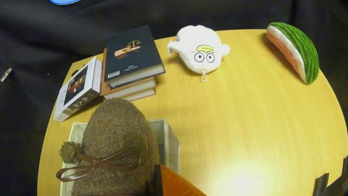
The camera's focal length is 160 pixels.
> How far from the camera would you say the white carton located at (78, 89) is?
43.5 centimetres
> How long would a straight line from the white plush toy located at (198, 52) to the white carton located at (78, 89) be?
39.7 centimetres
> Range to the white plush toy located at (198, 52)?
44.3 centimetres
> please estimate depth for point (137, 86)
43.3 centimetres
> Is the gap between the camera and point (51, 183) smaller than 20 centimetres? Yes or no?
No
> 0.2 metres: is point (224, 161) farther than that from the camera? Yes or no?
Yes
